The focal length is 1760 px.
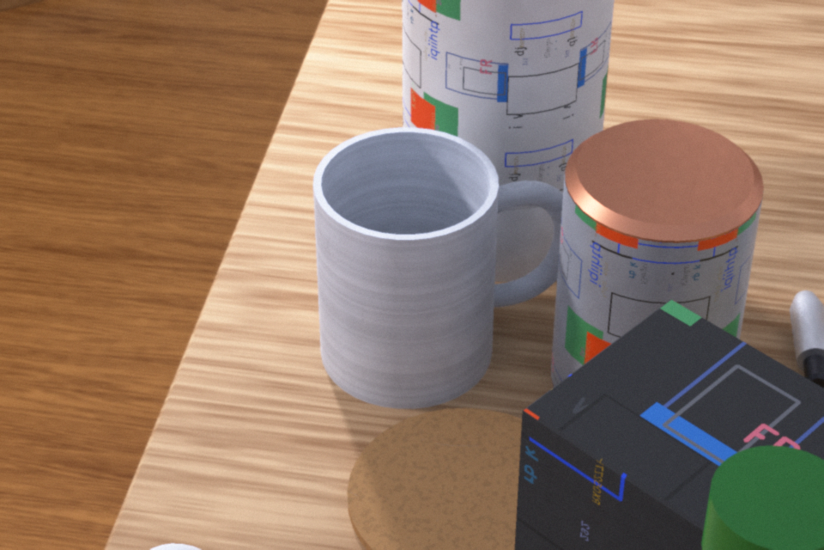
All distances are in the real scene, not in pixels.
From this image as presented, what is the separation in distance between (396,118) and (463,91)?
159mm

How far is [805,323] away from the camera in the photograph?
0.736 m

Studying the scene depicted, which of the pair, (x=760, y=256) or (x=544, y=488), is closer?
(x=544, y=488)

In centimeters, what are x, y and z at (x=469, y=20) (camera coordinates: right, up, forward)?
(2.3, 10.0, 69.4)

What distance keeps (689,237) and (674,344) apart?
0.138 m

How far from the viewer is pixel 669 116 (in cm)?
87.4

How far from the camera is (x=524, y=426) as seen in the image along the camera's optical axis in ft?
1.586

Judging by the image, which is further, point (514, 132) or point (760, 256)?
point (760, 256)

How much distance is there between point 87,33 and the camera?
6.898 ft

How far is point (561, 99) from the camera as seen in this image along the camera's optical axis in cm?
72.1

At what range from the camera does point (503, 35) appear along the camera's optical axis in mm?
695

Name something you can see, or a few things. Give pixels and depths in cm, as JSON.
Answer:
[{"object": "plug", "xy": [808, 335], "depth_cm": 73.0}, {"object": "coaster", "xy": [439, 483], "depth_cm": 67.9}]

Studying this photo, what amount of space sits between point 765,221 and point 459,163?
175mm

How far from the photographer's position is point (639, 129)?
2.220ft

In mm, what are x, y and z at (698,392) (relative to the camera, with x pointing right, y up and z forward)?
(79, -32, 485)

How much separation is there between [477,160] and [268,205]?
15.1 centimetres

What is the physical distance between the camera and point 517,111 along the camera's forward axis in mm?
718

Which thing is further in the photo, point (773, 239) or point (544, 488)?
point (773, 239)
